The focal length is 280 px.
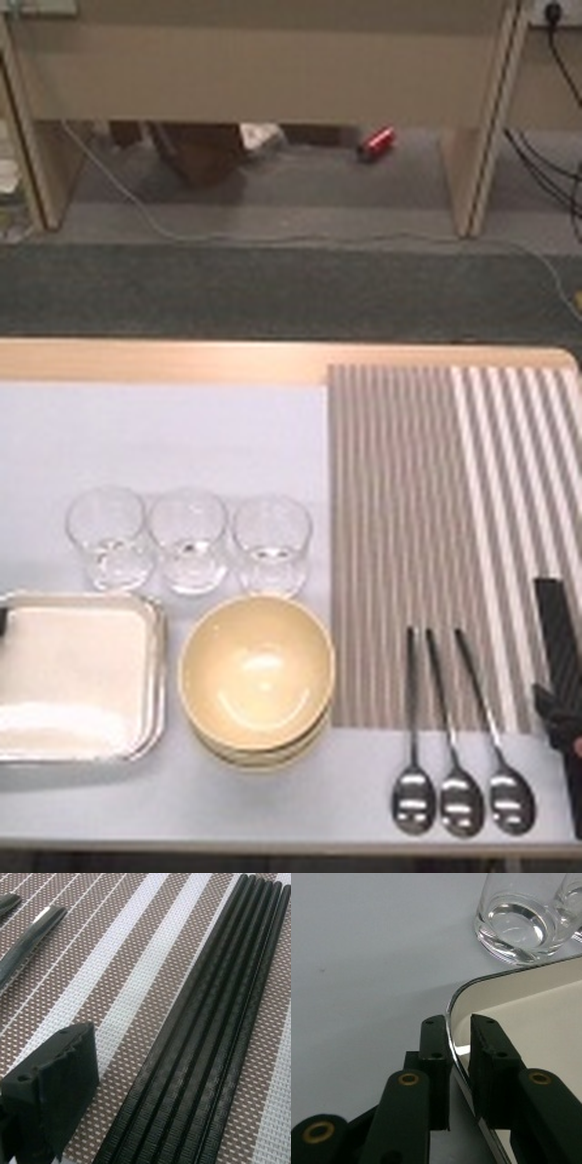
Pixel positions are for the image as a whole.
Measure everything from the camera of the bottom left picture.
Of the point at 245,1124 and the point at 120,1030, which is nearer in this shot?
the point at 245,1124

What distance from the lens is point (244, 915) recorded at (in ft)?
0.436

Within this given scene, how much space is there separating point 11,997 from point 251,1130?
10.9cm

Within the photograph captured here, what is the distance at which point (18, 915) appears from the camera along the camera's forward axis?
6.05 inches

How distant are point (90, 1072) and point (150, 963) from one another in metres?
0.062

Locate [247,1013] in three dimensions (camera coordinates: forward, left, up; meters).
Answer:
(0.108, -0.040, 0.002)

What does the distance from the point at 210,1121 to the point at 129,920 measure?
102mm

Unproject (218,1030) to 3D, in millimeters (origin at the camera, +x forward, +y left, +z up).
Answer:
(105, -28, -4)

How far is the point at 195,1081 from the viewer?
97 mm

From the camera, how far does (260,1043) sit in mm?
104

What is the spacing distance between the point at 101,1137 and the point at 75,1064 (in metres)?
0.033

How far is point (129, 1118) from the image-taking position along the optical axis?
93 millimetres

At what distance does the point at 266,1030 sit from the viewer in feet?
0.349

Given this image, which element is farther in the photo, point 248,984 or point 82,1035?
point 248,984

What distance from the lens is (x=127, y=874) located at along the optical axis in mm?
161

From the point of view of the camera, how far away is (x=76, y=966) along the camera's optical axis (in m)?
0.133

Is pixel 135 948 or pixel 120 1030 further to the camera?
pixel 135 948
